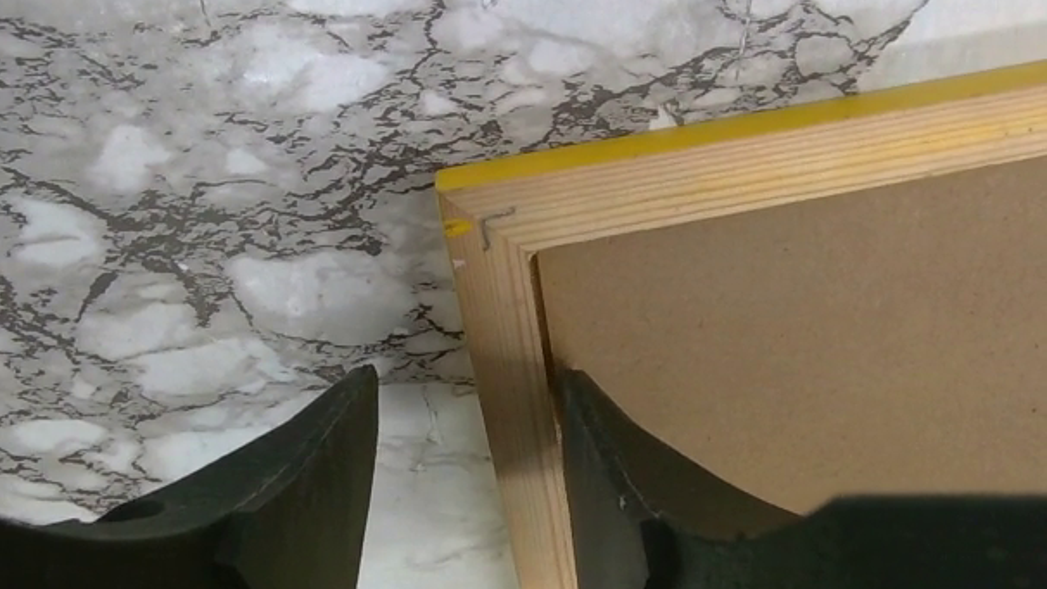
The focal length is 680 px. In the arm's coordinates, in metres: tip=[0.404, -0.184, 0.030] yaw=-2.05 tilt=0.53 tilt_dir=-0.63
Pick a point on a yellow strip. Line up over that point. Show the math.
Yellow strip: pixel (987, 83)
Where the gripper would land: (468, 380)
Offset right in the image ≈ 0.110 m
Offset up in the image ≈ 0.063 m
Image right, in the arm's axes = (cos(yaw), sin(yaw)) = (cos(-2.05), sin(-2.05)) = (-0.461, -0.887)
Image up, in the arm's axes = (-sin(yaw), cos(yaw)) = (0.887, -0.461)
Move = offset right × image right + offset up × image up = 0.110 × (-0.461, -0.887) + 0.063 × (0.887, -0.461) = (0.005, -0.127) m
Target = tip + move = (0.404, -0.184) + (0.005, -0.127) = (0.409, -0.311) m
Length of the move = √(0.005² + (-0.127)²) = 0.127 m
Lined up to begin with (within 0.02 m)? 0.127 ≥ 0.02, so no
